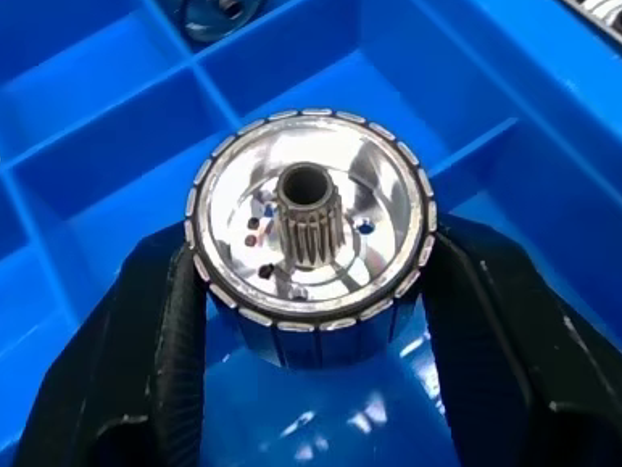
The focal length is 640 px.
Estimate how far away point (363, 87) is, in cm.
18.3
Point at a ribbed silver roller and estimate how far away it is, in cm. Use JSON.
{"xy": [311, 223], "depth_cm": 9.1}
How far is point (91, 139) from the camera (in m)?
0.158
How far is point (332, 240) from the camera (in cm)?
9.3
